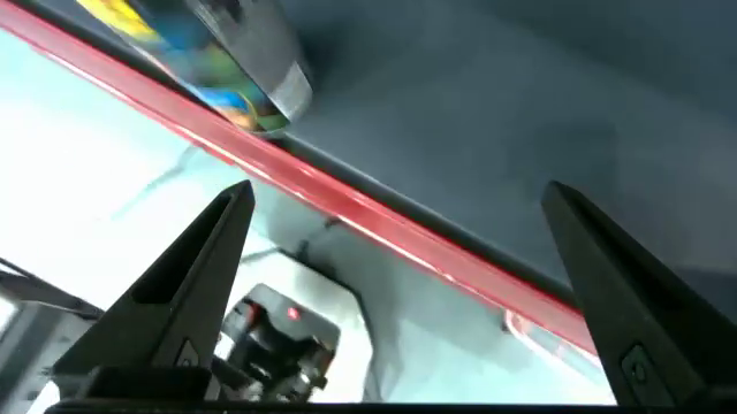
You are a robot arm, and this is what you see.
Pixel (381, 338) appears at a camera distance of 1101 mm.
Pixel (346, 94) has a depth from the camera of 238 mm.
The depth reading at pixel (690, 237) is 218 mm.
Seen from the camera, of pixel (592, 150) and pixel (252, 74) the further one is pixel (592, 150).
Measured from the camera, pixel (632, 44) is 229 mm away.
